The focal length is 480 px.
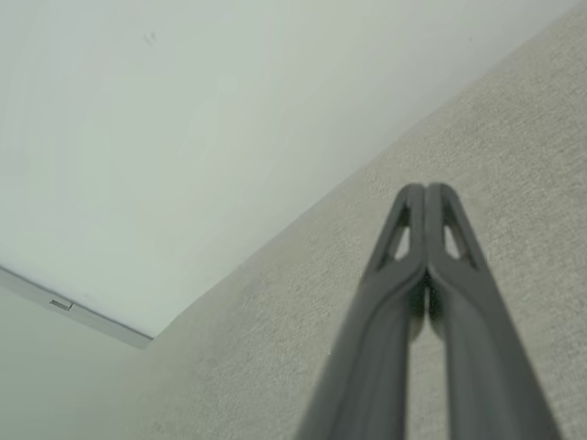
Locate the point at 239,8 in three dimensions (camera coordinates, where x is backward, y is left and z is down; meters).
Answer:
(-0.610, 0.069, -0.267)

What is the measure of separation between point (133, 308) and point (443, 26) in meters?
0.860

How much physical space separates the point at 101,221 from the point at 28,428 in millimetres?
414

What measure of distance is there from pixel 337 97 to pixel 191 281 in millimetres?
515

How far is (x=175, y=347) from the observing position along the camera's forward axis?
63.2 centimetres

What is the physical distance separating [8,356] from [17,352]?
0.056 feet

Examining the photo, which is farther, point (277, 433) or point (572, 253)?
point (277, 433)

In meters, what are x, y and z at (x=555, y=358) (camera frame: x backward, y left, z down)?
(-0.179, -0.104, 0.057)

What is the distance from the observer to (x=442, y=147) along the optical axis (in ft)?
1.189

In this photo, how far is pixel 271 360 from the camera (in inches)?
14.96

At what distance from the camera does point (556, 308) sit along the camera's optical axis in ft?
0.622

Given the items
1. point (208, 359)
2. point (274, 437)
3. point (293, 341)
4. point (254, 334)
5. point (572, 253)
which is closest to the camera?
point (572, 253)

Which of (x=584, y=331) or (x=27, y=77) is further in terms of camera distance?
(x=27, y=77)

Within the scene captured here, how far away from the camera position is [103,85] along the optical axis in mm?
741

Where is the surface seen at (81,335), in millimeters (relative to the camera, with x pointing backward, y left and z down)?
(-1150, 427, 234)

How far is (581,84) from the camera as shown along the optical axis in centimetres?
25.6

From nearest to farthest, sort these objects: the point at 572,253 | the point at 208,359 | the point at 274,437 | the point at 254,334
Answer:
the point at 572,253, the point at 274,437, the point at 254,334, the point at 208,359

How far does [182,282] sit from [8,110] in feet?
1.341

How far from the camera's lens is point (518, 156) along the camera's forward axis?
0.268 metres

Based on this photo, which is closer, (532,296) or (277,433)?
(532,296)

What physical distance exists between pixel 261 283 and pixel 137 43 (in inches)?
15.25

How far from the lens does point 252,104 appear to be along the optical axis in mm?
699

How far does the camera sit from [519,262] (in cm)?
22.1
